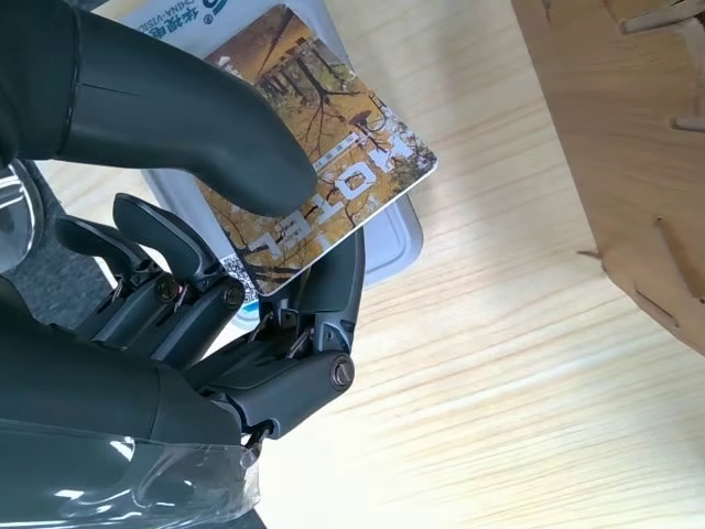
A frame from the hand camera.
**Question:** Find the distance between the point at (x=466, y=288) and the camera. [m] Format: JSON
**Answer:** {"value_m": 0.231}

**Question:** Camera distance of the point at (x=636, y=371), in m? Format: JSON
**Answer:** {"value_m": 0.243}

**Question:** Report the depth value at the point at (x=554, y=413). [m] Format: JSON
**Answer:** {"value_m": 0.250}

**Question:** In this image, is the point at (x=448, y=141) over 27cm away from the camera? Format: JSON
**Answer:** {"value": false}

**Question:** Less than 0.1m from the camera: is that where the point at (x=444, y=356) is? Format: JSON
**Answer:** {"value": false}

